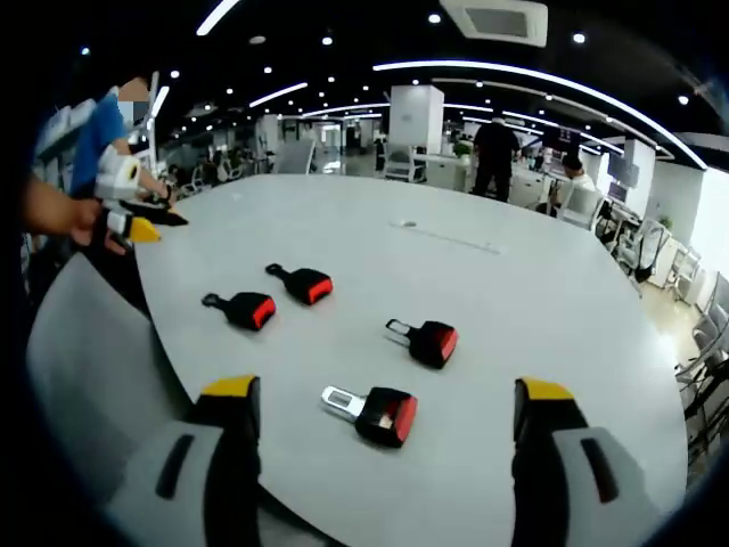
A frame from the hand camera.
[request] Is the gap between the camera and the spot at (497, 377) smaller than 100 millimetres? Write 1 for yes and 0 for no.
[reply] 0
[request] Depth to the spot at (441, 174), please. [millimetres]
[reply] 2970 millimetres
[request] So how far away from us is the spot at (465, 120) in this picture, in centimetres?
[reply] 497 centimetres
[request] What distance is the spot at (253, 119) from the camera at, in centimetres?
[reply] 492 centimetres
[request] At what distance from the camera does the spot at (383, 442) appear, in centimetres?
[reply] 18 centimetres
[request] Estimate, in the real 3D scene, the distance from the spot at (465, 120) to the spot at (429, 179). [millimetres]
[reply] 3687 millimetres
